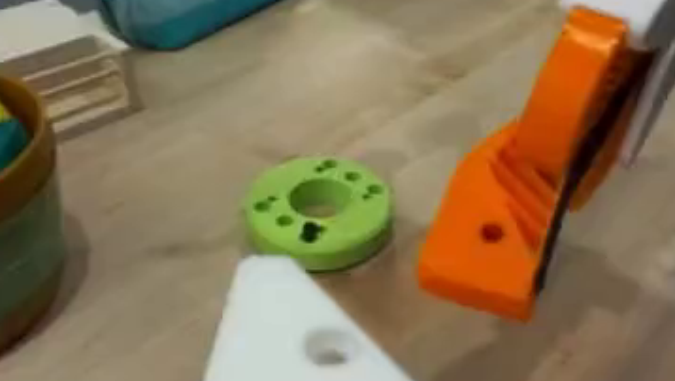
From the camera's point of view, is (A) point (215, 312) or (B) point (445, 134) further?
(B) point (445, 134)

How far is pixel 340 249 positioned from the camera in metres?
0.389

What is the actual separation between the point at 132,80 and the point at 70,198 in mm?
109

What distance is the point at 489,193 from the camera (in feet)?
0.724

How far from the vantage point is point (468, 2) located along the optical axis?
0.701m

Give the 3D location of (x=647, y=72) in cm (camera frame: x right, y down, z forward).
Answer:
(12.7, -4.8, 26.9)

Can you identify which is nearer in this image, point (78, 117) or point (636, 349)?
point (636, 349)

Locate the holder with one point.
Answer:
[302, 374]

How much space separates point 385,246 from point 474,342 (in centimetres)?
8.5

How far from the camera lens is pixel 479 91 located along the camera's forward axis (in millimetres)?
560

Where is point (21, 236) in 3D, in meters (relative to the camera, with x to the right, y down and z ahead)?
(-0.141, 0.021, 0.330)

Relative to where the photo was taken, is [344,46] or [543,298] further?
[344,46]

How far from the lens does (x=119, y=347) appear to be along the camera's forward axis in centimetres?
35.9

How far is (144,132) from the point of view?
20.03 inches

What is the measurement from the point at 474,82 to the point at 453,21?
116 mm

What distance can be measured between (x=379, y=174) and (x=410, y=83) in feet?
0.423

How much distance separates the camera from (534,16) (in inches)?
26.77

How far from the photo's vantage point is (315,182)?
435 mm
